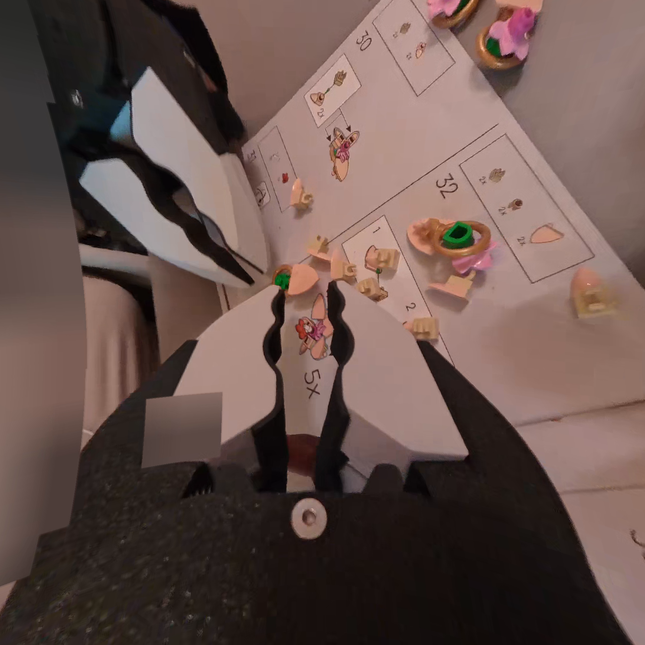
Prompt: Camera-wise, the point at (450, 97) or the point at (265, 194), which is closer?
Response: The point at (450, 97) is closer.

Prompt: Camera-wise, the point at (570, 276) or the point at (183, 338), which is closer?
Response: The point at (570, 276) is closer.

Prompt: Camera-wise, the point at (515, 101) or the point at (301, 382), which is closer?
Response: The point at (515, 101) is closer.

Prompt: Is the open booklet at (505, 357) in excess of 10in from the lens? Return a boolean.
Response: False

Prompt: Give me the depth of the point at (214, 137). (in inches)
Response: The camera is 4.7in from the point at (214, 137).

